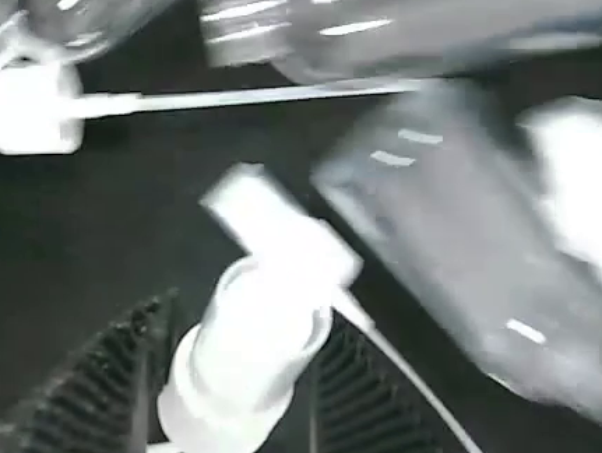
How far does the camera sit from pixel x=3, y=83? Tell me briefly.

Roughly 16.0 centimeters from the viewpoint.

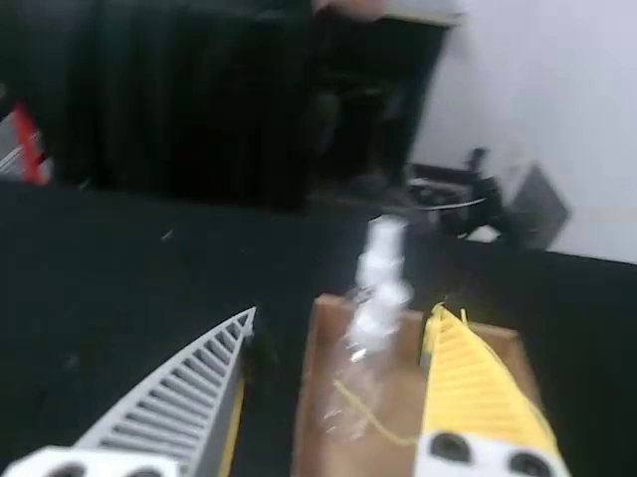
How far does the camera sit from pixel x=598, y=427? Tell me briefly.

Roughly 34.8 centimeters from the viewpoint.

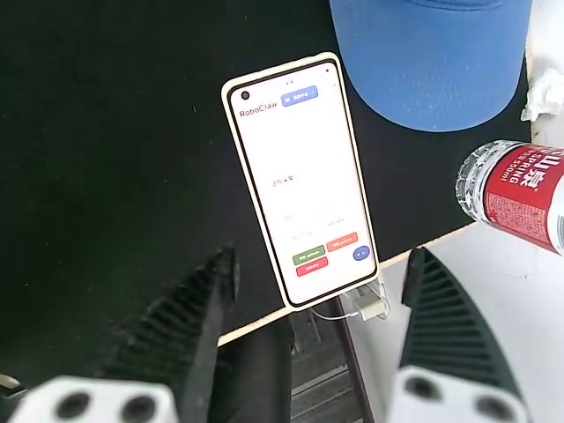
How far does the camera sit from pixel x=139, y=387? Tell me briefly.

Roughly 7.8 centimeters from the viewpoint.

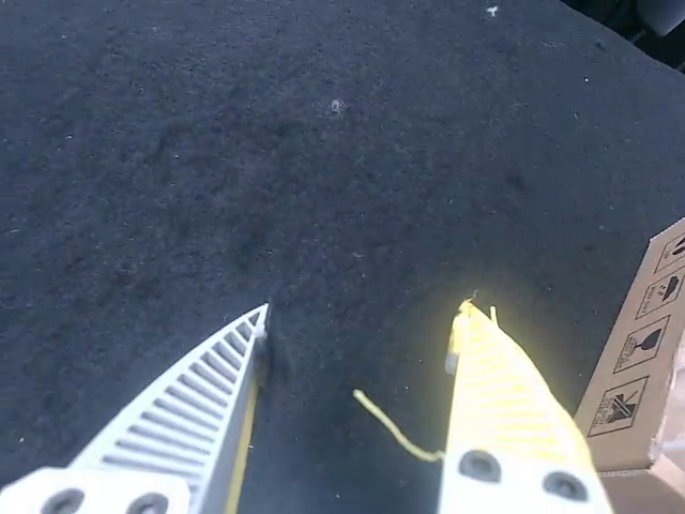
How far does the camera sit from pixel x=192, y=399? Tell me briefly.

Roughly 9.5 centimeters from the viewpoint.

